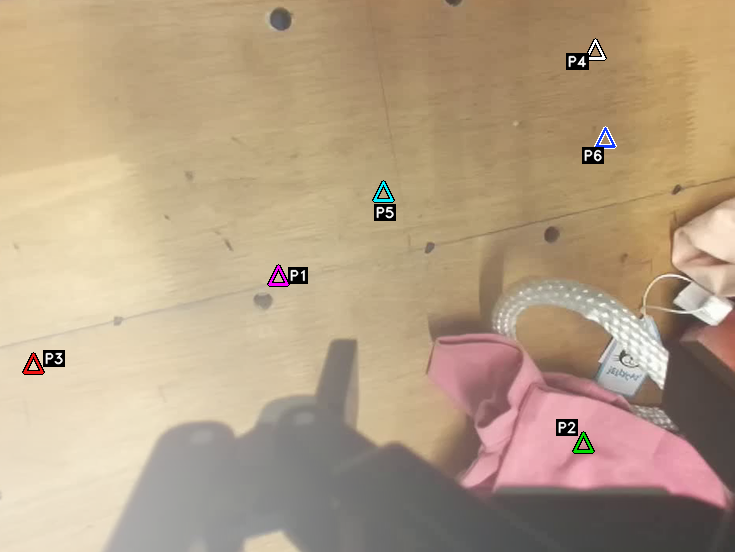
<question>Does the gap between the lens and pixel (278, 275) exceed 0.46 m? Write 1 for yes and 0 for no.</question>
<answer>0</answer>
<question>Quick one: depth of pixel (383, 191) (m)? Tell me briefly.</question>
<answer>Approximately 0.290 m.</answer>
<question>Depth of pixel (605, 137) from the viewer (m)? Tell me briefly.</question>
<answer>About 0.300 m.</answer>
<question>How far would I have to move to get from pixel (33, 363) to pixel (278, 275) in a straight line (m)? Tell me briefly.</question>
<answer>Somewhere around 0.124 m.</answer>
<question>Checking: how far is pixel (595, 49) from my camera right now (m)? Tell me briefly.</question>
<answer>Estimated at 0.284 m.</answer>
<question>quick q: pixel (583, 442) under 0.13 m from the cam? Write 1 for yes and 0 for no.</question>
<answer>0</answer>
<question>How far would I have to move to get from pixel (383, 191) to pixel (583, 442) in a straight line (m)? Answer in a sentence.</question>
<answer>They're about 0.173 m apart.</answer>
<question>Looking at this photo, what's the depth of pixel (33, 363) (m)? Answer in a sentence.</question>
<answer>I'd say 0.289 m.</answer>
